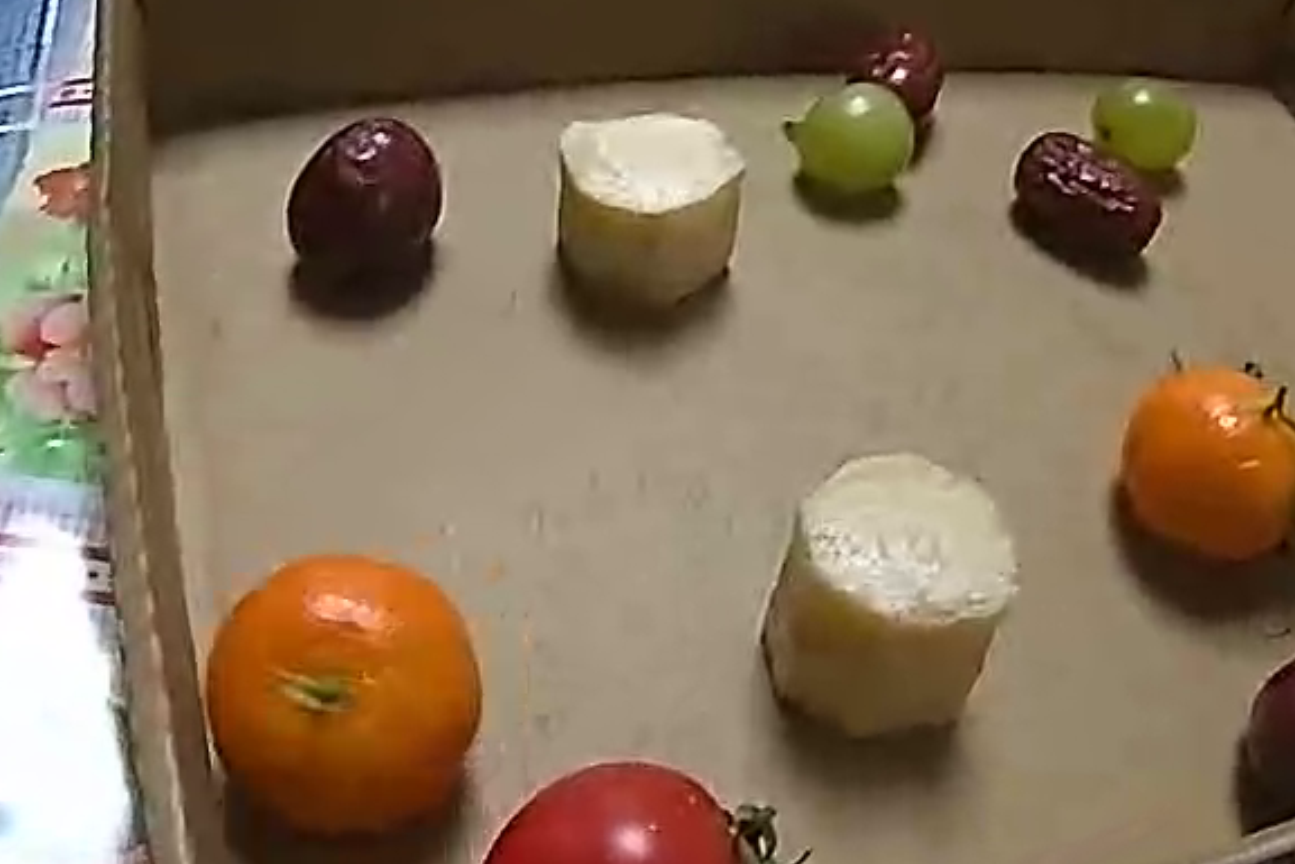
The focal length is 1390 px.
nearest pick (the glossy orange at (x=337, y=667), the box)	glossy orange
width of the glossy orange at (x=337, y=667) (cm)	3.5
